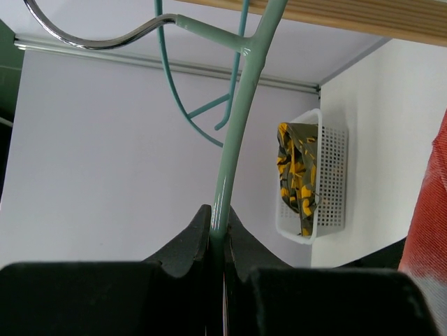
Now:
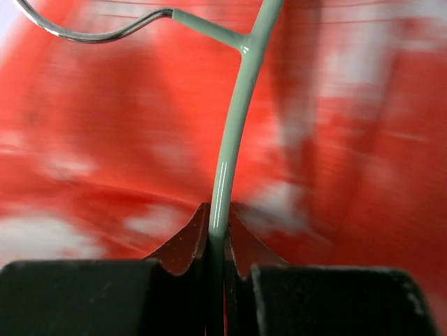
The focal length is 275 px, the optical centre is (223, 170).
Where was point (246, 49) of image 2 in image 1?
moved
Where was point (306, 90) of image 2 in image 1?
out of view
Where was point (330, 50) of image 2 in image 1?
out of view
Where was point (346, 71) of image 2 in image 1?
out of view
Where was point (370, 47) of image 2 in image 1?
out of view
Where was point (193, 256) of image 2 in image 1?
on the gripper
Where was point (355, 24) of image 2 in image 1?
out of view
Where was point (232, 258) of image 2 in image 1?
on the gripper
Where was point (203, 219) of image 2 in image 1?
on the gripper
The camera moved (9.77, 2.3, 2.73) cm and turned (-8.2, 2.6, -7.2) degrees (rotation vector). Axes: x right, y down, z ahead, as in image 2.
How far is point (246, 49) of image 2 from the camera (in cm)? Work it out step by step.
In image 1: it moved, so can't triangulate
Estimated depth ~ 10.6 cm
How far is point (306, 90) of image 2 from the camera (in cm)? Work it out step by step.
In image 1: out of view, so can't triangulate
Estimated depth ~ 14.4 cm
